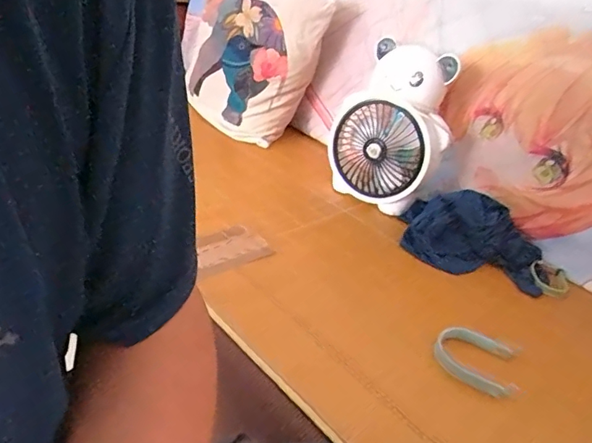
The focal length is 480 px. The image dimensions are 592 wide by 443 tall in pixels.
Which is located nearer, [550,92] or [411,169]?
[550,92]

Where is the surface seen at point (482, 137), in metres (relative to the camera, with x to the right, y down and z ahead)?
(0.356, -0.159, 0.916)

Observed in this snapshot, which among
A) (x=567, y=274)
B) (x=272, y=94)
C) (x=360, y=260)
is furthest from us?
(x=272, y=94)

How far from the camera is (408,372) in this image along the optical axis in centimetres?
59.0

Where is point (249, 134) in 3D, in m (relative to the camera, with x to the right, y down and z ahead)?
(-0.111, -0.206, 1.140)

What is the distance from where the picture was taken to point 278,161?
108.5 cm

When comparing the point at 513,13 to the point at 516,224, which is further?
the point at 516,224

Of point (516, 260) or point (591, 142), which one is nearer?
point (591, 142)

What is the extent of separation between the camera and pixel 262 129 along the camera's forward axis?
3.731ft

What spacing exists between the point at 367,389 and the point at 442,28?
72.1 centimetres

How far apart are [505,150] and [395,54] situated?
0.880ft

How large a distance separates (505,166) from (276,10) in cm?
58.9

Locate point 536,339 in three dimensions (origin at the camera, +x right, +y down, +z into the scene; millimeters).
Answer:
(329, 162, 660)

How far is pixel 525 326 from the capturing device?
69.0 cm

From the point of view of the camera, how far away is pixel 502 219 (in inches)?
34.43

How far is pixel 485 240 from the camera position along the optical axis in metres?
0.884

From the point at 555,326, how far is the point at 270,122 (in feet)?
2.369

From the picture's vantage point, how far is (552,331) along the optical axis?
69.2 centimetres

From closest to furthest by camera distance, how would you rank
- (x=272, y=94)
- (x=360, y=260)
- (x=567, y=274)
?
(x=360, y=260)
(x=567, y=274)
(x=272, y=94)

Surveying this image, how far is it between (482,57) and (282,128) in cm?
48.0

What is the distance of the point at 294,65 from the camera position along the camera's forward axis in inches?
42.22

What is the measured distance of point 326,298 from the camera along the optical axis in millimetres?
668

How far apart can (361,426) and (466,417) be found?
0.402 ft
